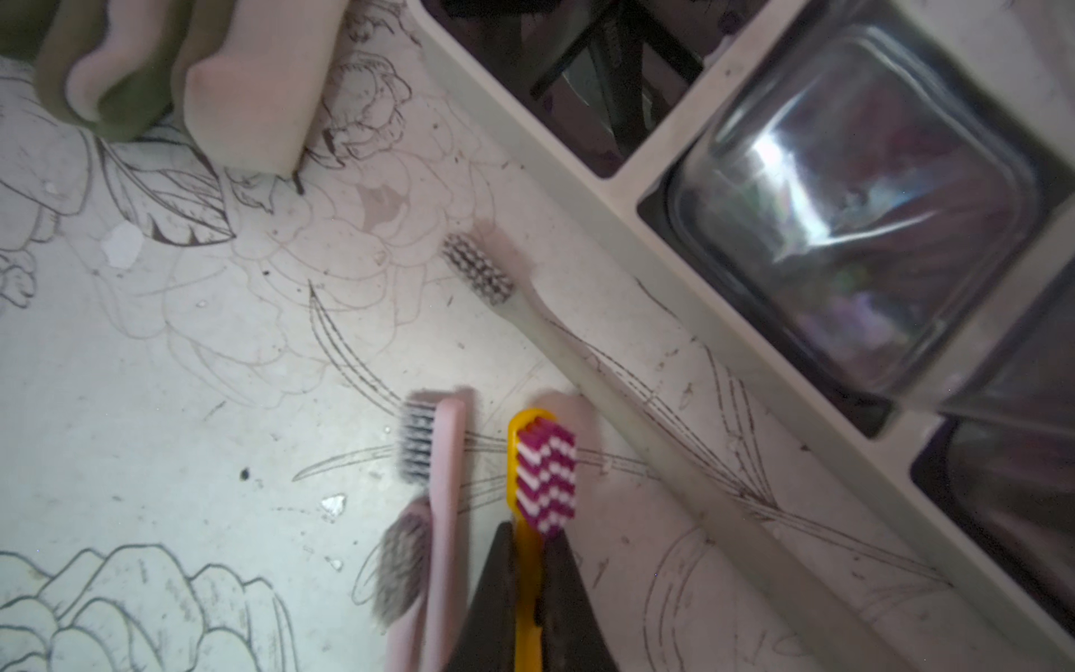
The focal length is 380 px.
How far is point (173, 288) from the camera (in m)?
0.102
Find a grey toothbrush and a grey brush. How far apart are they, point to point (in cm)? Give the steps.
Grey toothbrush: pixel (845, 645), depth ≈ 9.1 cm
Grey brush: pixel (409, 535), depth ≈ 9.3 cm
Difference across the image ≈ 10.9 cm
Depth difference = 9.3 − 9.1 = 0.2 cm
Straight-line distance = √(difference across the image² + depth difference²) = √(10.9² + 0.2²) = 10.9 cm
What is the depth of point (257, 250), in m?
0.102
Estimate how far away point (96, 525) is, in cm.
10.0
